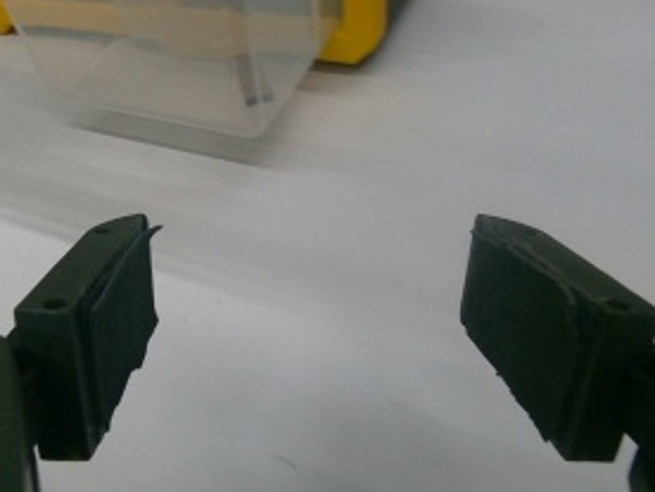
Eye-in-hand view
<question>Report the point-to-point distance between the spot at (93, 46) and the spot seen at (169, 43). Answer in centimeters.</question>
<answer>3.8 cm</answer>
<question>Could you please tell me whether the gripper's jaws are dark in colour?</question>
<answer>Yes, both of the gripper's jaws are dark.</answer>
<question>checking depth order, the spot seen at (169, 43) or the spot at (627, 131) nearer the camera?</question>
<answer>The spot seen at (169, 43)</answer>
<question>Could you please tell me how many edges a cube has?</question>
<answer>A cube has twelve edges.</answer>
<question>From the camera, how far is the spot at (587, 224), in centimeters?</question>
<answer>20.1 cm</answer>
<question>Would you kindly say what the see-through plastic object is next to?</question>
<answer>The see-through plastic object is next to something yellow at the top of the photo.</answer>
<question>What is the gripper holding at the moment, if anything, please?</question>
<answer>Nothing; it is empty.</answer>
